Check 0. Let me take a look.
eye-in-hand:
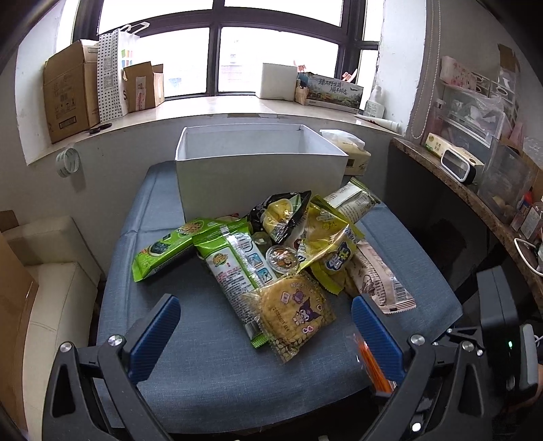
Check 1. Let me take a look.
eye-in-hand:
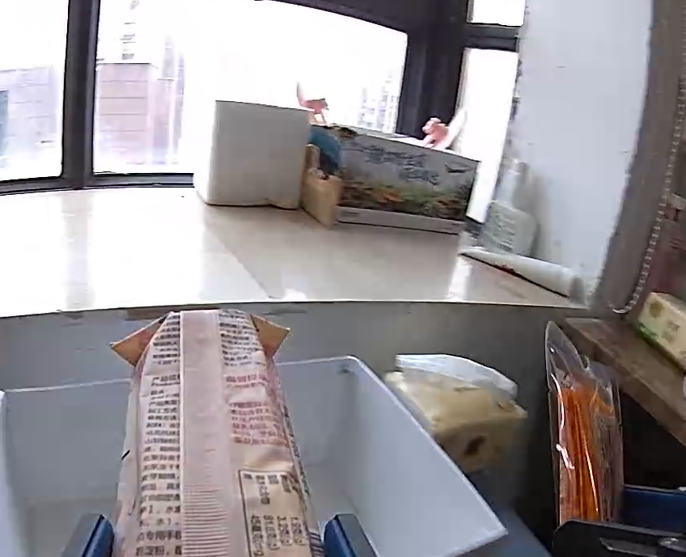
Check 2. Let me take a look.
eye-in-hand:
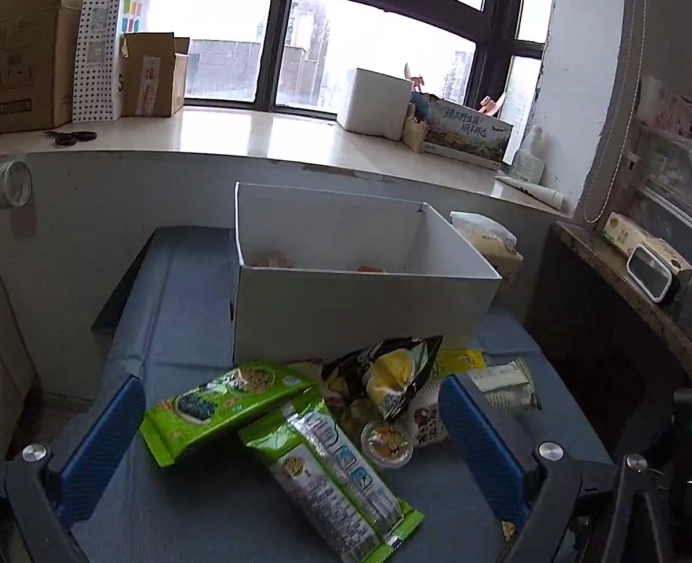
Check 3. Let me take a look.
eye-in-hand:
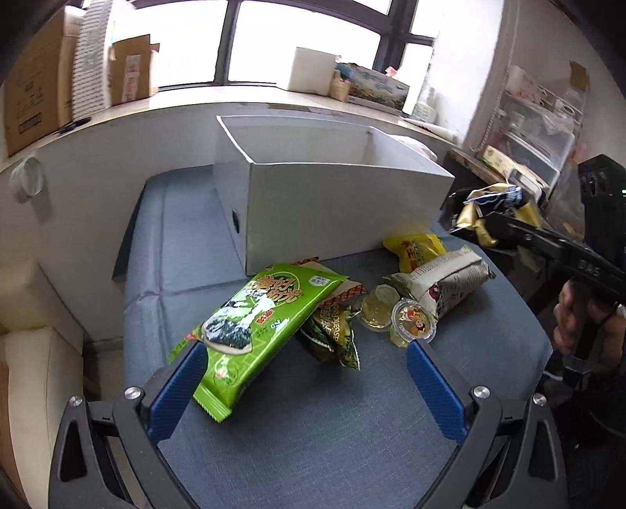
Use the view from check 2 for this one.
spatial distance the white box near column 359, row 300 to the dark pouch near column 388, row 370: 7.0 centimetres.
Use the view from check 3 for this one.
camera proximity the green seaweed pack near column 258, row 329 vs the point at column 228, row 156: The green seaweed pack near column 258, row 329.
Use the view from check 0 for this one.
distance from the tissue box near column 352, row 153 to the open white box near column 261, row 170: 32.6 centimetres.
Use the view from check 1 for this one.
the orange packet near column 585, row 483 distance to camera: 17.2 centimetres.
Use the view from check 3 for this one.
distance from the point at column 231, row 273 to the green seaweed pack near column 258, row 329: 9.7 centimetres.
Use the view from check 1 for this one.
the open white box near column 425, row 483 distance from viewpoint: 33.2 centimetres.
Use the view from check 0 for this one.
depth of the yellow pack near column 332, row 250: 22.9 centimetres.
